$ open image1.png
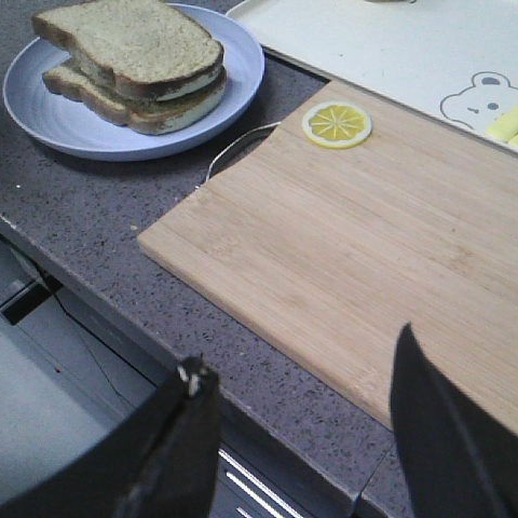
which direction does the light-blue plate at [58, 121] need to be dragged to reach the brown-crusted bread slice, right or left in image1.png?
right
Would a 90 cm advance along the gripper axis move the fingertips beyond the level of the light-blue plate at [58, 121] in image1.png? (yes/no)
yes
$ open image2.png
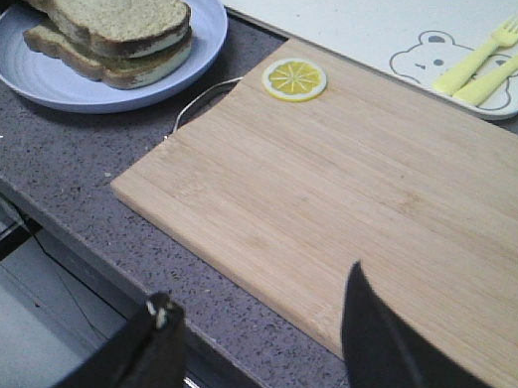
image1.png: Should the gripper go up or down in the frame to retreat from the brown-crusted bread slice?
down
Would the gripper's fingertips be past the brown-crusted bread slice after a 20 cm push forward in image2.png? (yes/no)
no
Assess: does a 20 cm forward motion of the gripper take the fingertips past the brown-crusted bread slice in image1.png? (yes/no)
no
